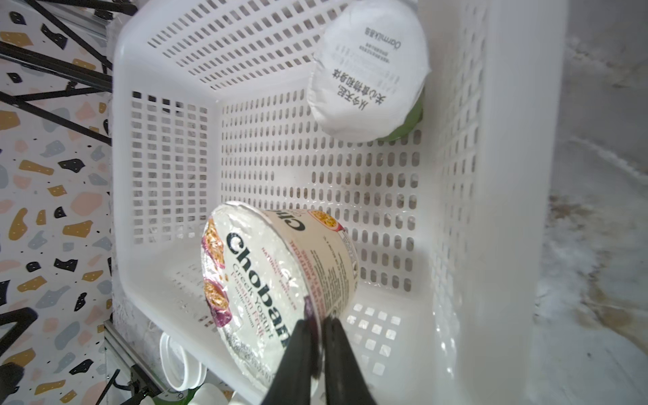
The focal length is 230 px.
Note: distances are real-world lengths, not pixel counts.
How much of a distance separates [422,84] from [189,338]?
0.746ft

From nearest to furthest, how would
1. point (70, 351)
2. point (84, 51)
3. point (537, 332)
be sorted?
point (537, 332), point (84, 51), point (70, 351)

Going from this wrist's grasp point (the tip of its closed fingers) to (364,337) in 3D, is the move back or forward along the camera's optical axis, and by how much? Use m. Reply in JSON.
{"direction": "forward", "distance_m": 0.065}

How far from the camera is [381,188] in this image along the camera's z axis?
0.190 metres

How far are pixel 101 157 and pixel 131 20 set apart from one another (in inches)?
21.71

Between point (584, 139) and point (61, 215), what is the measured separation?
0.891 m

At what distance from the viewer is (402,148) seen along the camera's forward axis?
18.0 centimetres

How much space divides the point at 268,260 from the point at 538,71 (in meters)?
0.104

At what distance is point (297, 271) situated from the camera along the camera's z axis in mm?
85

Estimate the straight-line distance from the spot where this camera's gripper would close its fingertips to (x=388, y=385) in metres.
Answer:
0.069

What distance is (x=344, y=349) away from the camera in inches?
2.93

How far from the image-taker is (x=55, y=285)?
556 millimetres

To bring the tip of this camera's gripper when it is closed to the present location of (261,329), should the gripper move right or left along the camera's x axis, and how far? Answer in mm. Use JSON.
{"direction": "left", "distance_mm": 26}

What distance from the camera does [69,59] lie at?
0.521 meters

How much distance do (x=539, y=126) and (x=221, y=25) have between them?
22.4 cm

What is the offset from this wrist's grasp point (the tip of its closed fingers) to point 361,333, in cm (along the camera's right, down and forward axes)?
(3.0, 3.7, 6.7)

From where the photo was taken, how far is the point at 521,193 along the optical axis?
2.65 inches

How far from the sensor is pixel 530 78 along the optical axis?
6.5 centimetres

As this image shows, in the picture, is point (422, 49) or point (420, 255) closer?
point (422, 49)

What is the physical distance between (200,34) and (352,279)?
231 mm

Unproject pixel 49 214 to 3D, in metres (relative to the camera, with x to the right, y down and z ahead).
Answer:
(-0.639, 0.027, 0.537)

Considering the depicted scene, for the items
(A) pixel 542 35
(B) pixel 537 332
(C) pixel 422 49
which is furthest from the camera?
(B) pixel 537 332

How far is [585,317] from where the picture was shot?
13.6 cm

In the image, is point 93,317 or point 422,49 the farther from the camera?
point 93,317

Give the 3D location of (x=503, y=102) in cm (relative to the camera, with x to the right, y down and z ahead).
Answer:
(5.8, -2.9, 7.2)

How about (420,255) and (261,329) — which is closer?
(261,329)

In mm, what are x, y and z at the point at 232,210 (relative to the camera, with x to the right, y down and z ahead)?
(-39, 3, 101)
